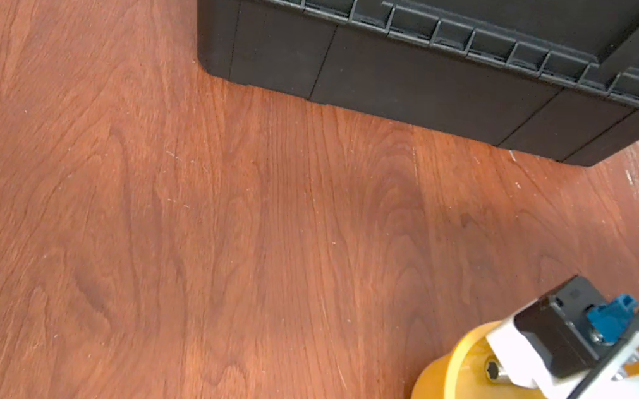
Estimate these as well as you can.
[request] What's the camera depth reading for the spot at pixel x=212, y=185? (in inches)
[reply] From the lens, the spot at pixel x=212, y=185 is about 12.2 inches away.
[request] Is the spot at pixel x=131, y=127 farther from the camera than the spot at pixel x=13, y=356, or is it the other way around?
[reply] From the camera's viewpoint, the farther of the spot at pixel x=131, y=127 and the spot at pixel x=13, y=356 is the spot at pixel x=131, y=127.
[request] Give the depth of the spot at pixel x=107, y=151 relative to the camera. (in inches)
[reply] Along the camera's viewing axis, the spot at pixel x=107, y=151 is 11.7 inches out.
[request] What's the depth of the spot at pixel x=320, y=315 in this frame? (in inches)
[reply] Along the camera's viewing axis, the spot at pixel x=320, y=315 is 11.5 inches out.
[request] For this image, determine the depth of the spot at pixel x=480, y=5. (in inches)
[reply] The image puts the spot at pixel x=480, y=5 at a depth of 11.3 inches.
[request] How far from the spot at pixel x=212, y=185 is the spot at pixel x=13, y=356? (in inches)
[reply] Straight-line distance, the spot at pixel x=13, y=356 to the spot at pixel x=212, y=185: 6.1 inches.
